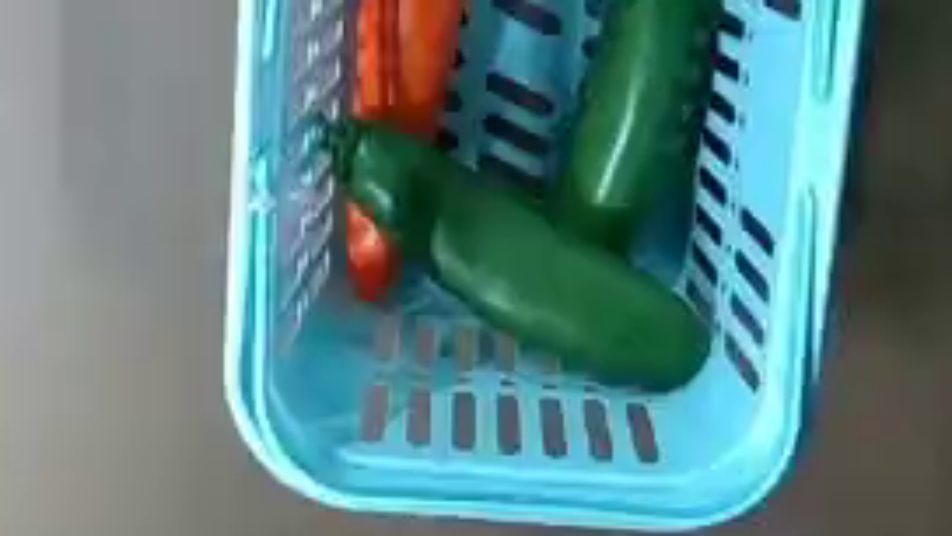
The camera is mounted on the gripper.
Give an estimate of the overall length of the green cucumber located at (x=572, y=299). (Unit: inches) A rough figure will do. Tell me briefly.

Around 7 inches long.

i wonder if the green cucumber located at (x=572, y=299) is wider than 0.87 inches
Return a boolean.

true

